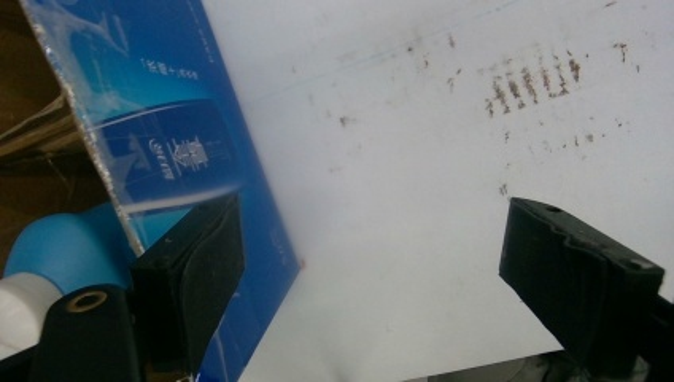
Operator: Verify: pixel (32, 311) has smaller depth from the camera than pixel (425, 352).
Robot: yes
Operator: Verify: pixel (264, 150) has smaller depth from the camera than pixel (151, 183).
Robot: no
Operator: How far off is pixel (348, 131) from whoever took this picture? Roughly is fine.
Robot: 0.29 m
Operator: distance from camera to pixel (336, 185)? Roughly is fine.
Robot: 0.30 m
